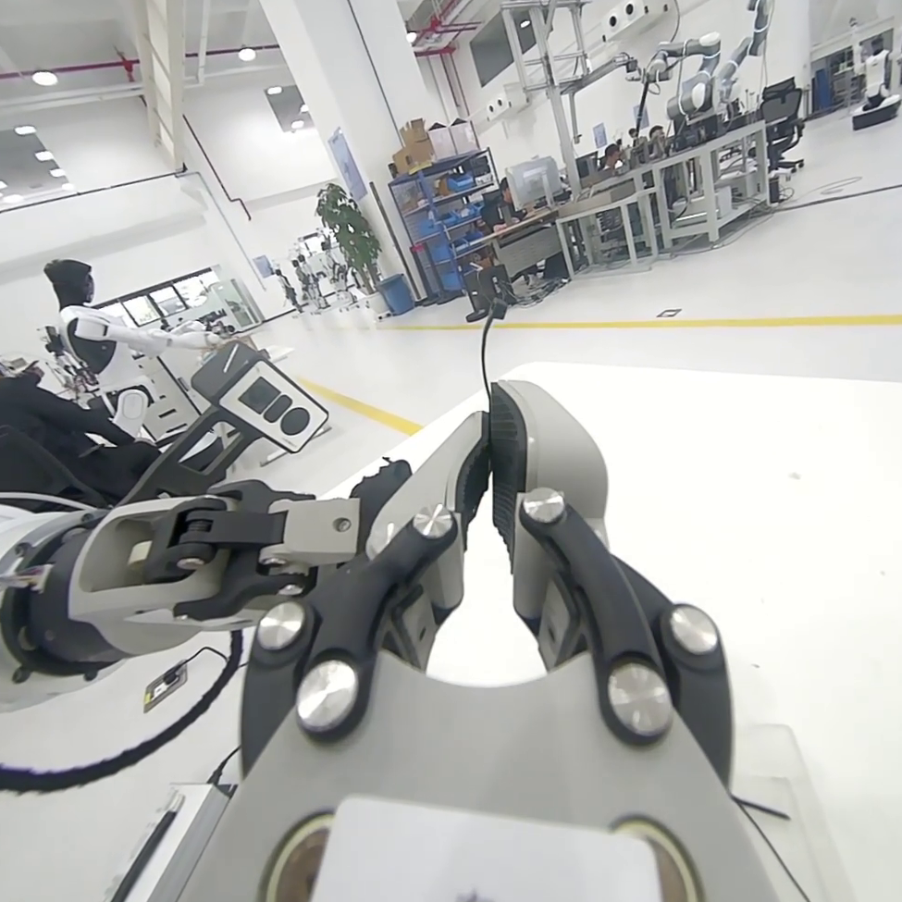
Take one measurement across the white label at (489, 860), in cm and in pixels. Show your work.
Physical size ≈ 3.5 cm
Endpoints: (324, 860), (654, 860)
Size in pixels = 654 - 324 = 330 px
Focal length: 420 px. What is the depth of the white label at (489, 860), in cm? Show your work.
Depth = focal length · physical size / size in pixels = 420 · 3.5 / 330 = 4.5 cm
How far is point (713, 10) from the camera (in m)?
4.770
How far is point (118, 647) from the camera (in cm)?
16.0
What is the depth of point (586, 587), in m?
0.072
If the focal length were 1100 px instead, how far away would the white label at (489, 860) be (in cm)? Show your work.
Depth = focal length · physical size / size in pixels = 1100 · 3.5 / 330 = 11.7 cm
